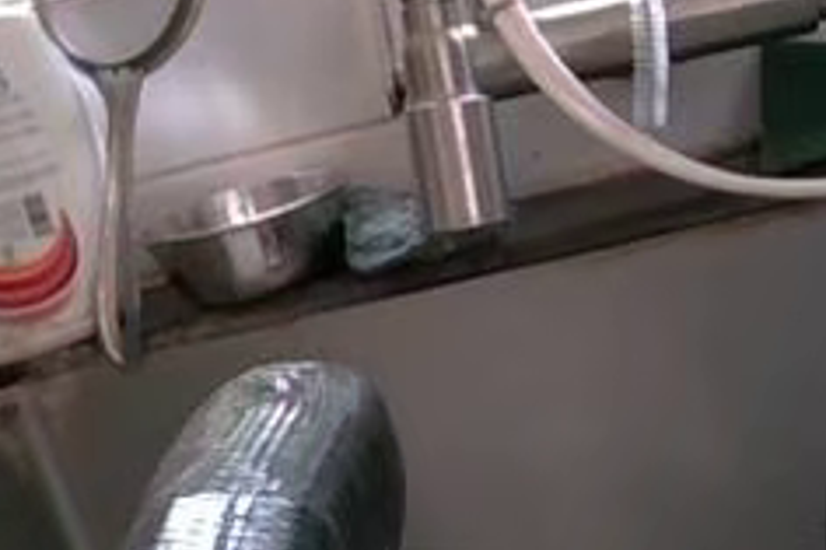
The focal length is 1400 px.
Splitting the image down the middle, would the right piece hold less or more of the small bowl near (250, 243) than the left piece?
less

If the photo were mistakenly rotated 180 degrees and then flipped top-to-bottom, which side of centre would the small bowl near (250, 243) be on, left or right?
right

